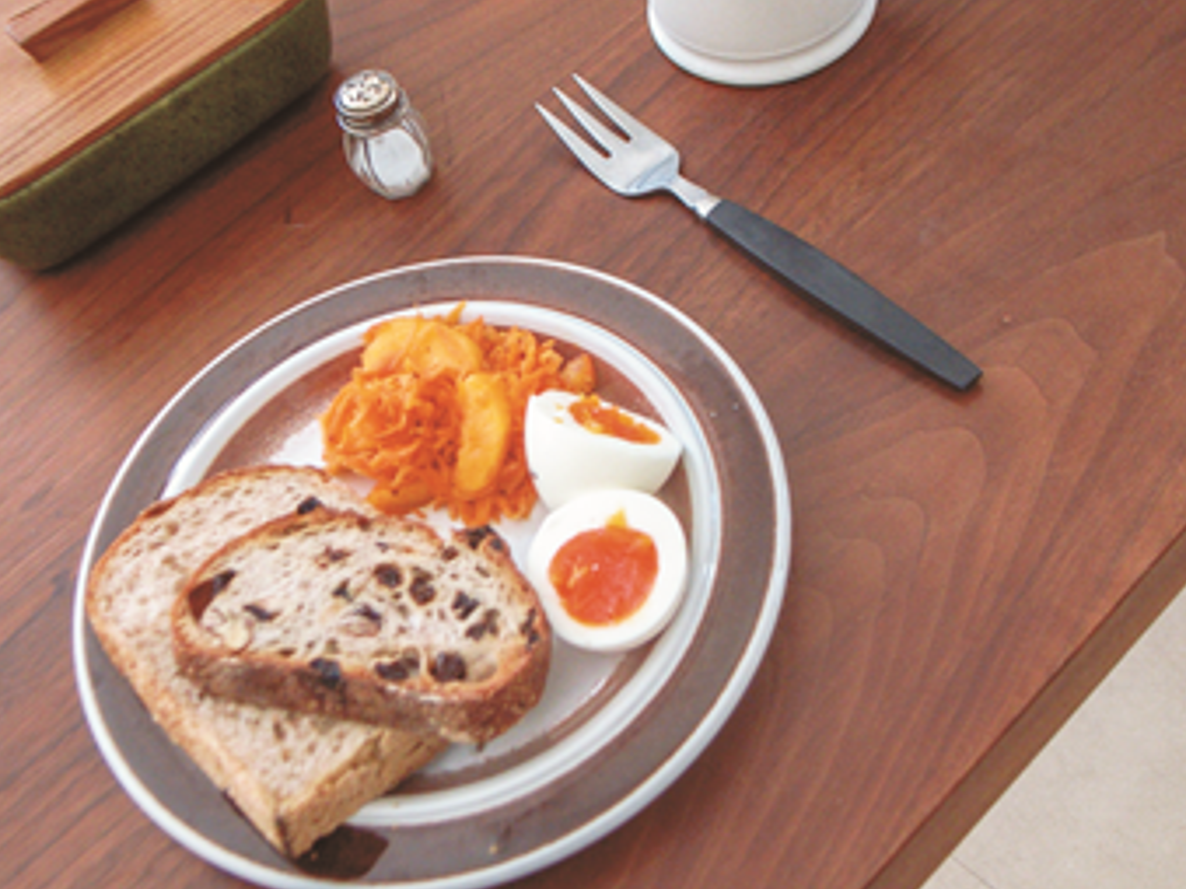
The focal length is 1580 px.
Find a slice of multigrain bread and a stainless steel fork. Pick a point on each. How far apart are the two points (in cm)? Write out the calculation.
Slice of multigrain bread: at (222, 729), depth ≈ 49.5 cm
Stainless steel fork: at (750, 232), depth ≈ 59.2 cm
Difference across the image ≈ 23.9 cm
Depth difference = 59.2 - 49.5 = 9.7 cm
Distance = sqrt(difference across the image^2 + depth difference^2) = sqrt(23.9^2 + 9.7^2) = 25.8 cm
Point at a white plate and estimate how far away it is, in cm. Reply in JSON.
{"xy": [586, 694], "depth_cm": 49.9}
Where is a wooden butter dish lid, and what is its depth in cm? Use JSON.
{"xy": [68, 50], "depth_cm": 60.4}
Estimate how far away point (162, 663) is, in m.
0.511
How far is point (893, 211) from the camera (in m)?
0.604
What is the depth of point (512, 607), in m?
0.505
